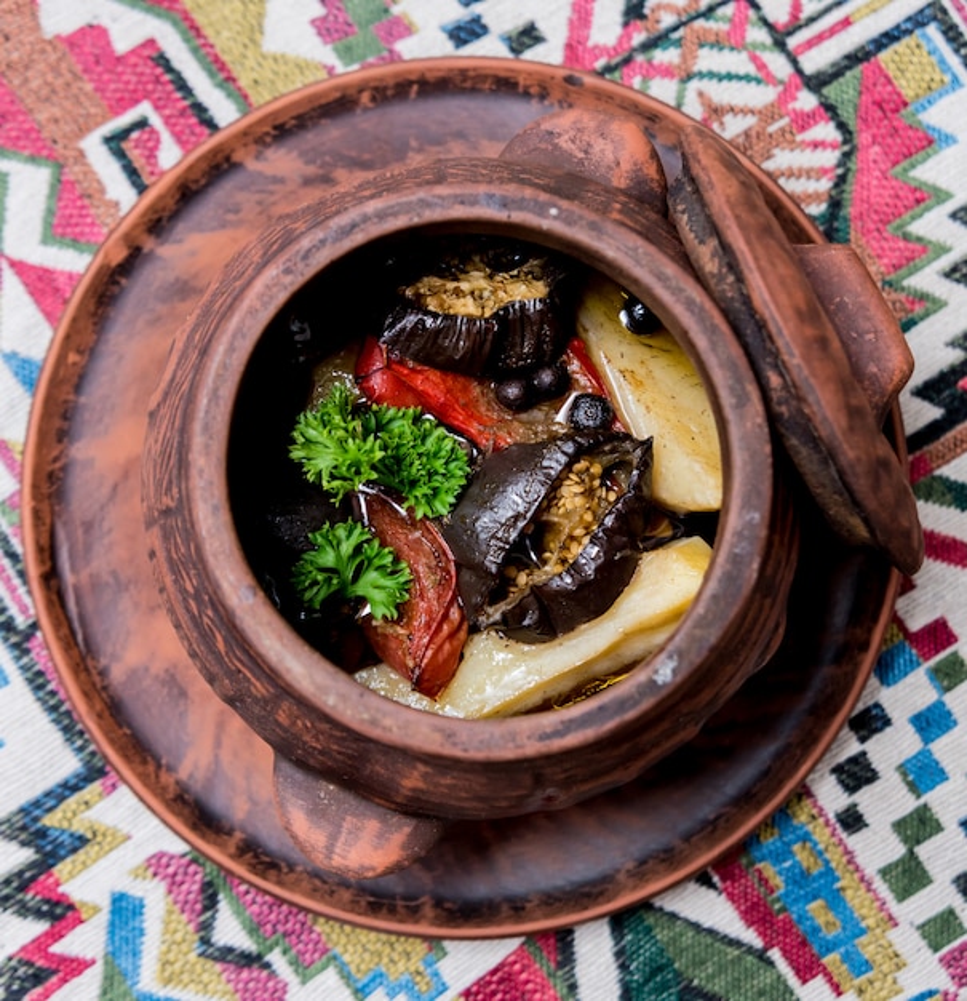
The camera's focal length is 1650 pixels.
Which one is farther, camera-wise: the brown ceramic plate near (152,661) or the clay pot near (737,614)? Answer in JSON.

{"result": "brown ceramic plate"}

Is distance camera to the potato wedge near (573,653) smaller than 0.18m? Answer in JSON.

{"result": false}

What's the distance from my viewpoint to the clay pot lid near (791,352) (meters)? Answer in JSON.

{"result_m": 0.333}

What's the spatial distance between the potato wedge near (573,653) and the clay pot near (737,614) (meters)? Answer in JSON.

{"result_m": 0.056}

